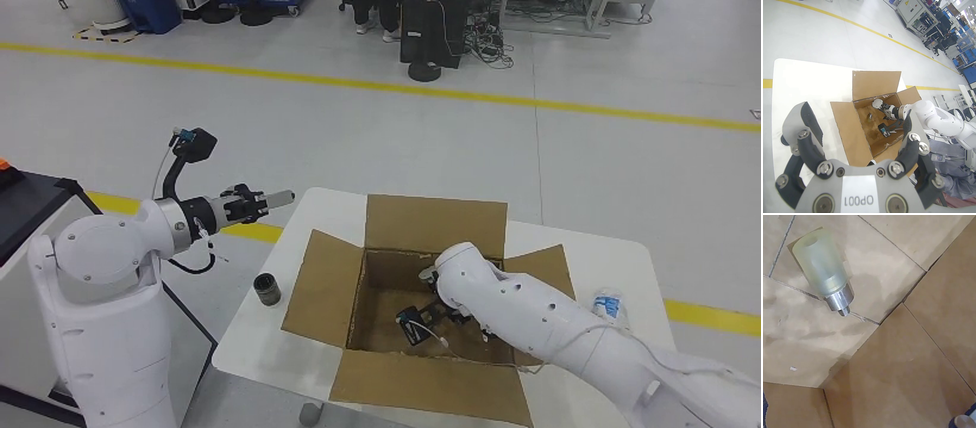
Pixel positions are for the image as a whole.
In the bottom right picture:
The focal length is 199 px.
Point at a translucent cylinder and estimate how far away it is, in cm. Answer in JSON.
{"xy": [825, 268], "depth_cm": 11.7}
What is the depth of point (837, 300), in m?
0.135
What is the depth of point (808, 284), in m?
0.147
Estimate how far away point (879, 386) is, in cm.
18.3
